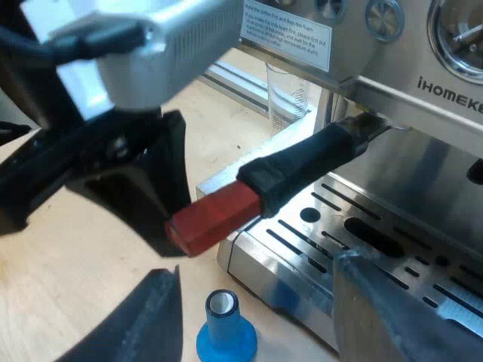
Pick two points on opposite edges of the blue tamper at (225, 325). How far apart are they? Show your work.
Physical span ~ 4.3 cm
Endpoints: (201, 325), (253, 325)
Span in the image = 253 - 201 = 52 px
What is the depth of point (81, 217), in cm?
50.1
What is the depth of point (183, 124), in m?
0.239
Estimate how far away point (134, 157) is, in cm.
21.0
